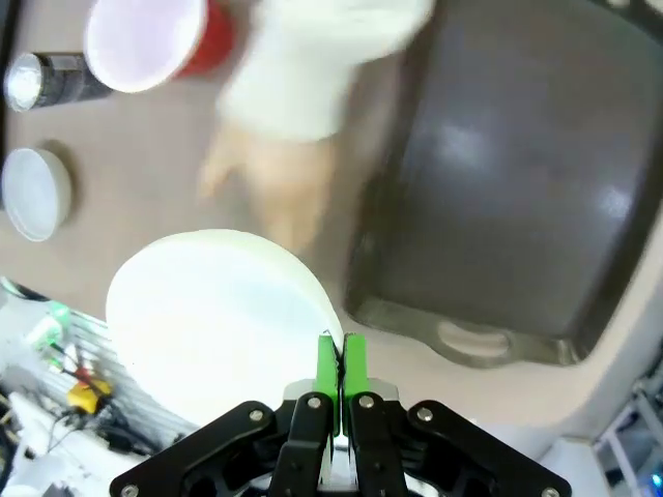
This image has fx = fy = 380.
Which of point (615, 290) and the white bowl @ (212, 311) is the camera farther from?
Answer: Point (615, 290).
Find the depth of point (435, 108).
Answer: About 29.2 cm.
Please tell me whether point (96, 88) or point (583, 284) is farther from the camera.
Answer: Point (583, 284).
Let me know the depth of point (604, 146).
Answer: About 27.9 cm.
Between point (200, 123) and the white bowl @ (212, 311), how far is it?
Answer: About 23.3 cm.
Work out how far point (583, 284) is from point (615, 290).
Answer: About 3.9 cm.
